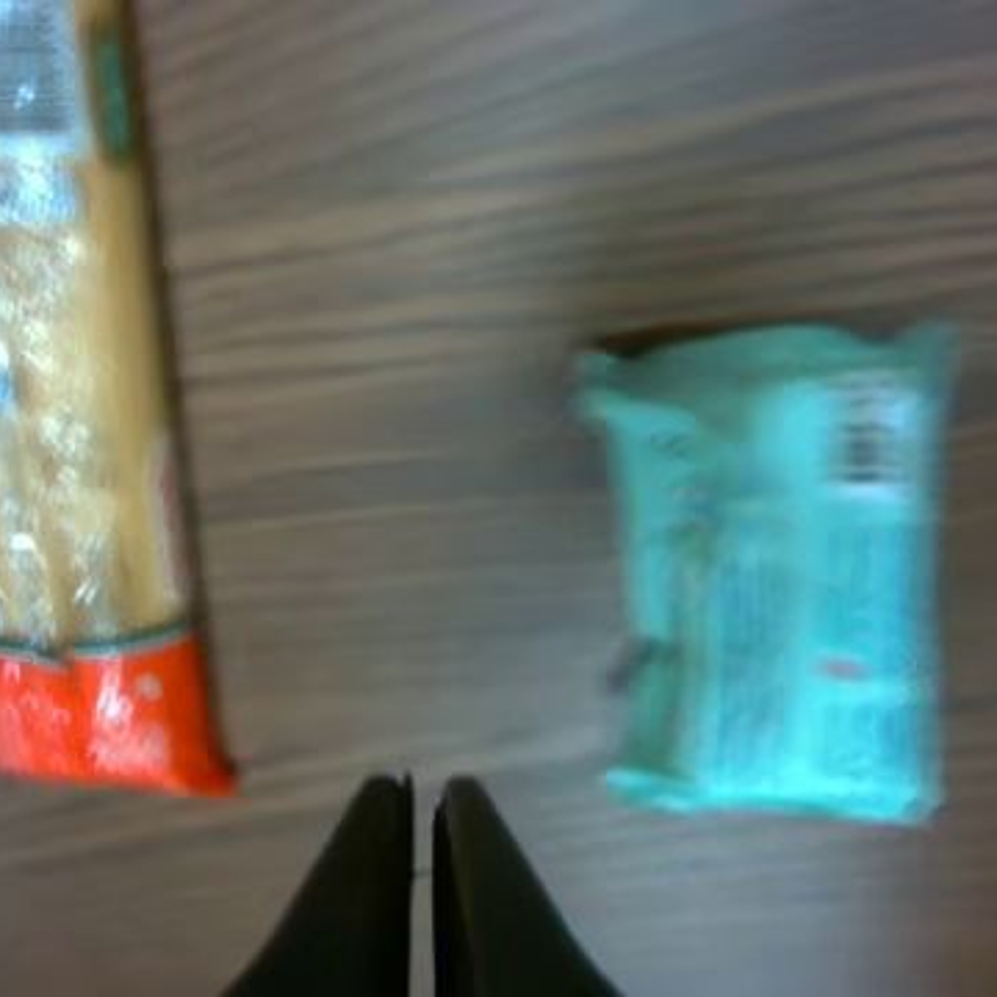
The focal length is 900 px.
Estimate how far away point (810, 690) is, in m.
0.210
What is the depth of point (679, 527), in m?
0.216
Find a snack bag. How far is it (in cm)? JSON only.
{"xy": [771, 425], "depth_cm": 20.4}
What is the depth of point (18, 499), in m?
0.245
